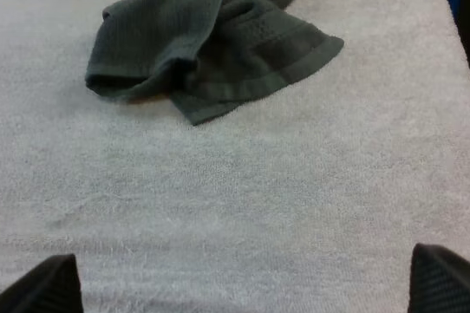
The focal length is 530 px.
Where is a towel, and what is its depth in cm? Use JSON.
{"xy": [209, 38], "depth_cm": 53.5}
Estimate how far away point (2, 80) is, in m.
0.57
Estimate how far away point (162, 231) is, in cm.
41.1
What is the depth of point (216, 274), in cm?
37.9
